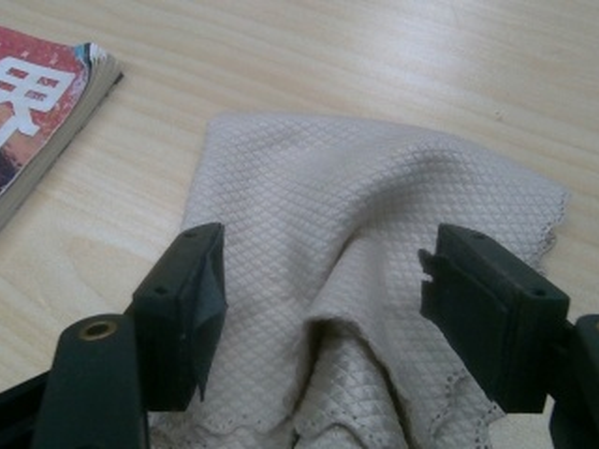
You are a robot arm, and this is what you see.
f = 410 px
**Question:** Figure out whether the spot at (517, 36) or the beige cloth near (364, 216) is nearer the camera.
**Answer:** The beige cloth near (364, 216)

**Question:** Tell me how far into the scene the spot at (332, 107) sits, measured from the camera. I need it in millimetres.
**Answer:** 163 mm

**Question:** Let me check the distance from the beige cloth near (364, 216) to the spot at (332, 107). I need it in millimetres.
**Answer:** 73 mm

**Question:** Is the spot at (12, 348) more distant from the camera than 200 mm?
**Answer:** Nope

